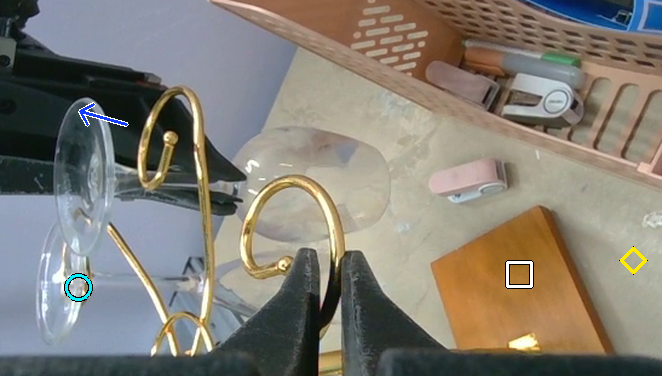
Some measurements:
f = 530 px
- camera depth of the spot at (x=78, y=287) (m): 0.261
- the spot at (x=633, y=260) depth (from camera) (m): 0.392
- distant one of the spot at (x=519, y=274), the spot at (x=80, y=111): spot at (x=519, y=274)
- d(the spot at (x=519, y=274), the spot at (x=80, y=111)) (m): 0.355
